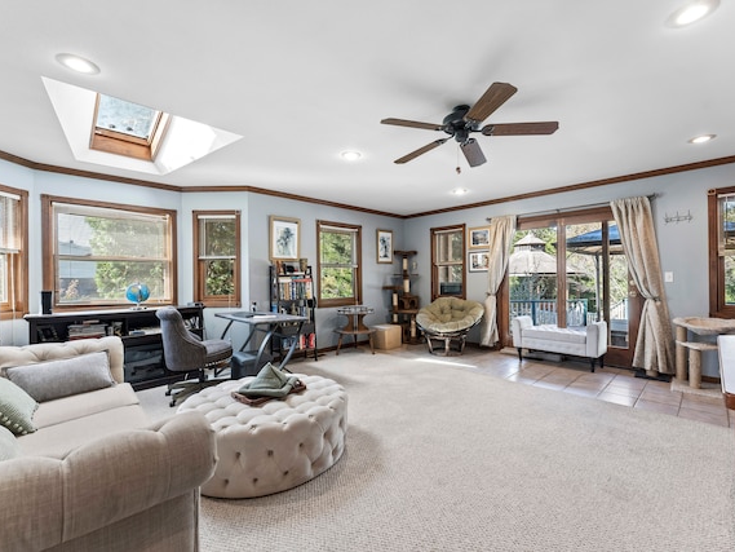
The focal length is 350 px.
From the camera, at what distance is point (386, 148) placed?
3.45 meters

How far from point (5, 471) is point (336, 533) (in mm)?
1303

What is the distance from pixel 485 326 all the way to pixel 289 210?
364 centimetres

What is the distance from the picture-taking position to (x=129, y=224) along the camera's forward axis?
15.2 ft

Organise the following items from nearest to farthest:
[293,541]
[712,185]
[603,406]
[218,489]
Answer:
1. [293,541]
2. [218,489]
3. [603,406]
4. [712,185]

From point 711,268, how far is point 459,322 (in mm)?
3047

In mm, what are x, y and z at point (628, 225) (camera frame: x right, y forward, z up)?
(3314, 4366, 638)

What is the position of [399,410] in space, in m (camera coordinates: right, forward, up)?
(0.30, 3.20, -1.22)

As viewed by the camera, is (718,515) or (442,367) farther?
(442,367)

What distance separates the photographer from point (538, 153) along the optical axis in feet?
11.8

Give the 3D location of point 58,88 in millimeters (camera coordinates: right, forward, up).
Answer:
(-2272, 2697, 1382)

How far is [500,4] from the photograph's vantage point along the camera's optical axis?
1607 mm

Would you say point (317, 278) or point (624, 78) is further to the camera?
point (317, 278)

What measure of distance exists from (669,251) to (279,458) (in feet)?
15.9

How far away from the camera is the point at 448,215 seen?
648 centimetres

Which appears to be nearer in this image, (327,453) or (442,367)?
(327,453)

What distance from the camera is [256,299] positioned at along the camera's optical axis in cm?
500

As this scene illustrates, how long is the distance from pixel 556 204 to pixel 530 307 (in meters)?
1.61

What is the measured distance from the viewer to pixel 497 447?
8.10ft

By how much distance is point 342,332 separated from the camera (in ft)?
18.6

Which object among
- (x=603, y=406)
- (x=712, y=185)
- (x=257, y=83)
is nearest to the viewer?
(x=257, y=83)

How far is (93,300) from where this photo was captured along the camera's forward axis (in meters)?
4.35

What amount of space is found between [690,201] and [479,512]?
14.4ft
